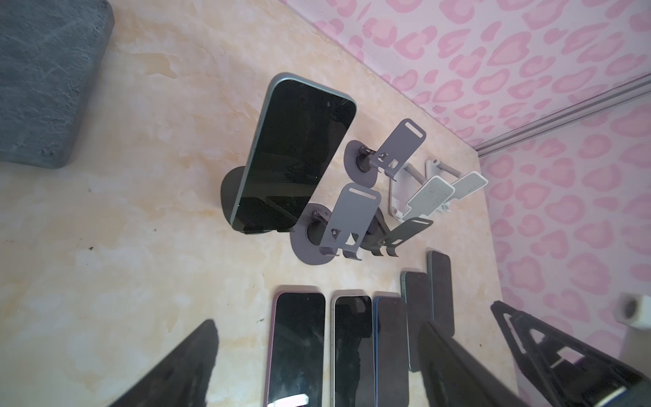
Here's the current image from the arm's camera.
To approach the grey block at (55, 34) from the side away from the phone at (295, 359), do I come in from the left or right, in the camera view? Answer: Left.
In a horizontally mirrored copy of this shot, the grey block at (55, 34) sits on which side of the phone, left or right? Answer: Right.
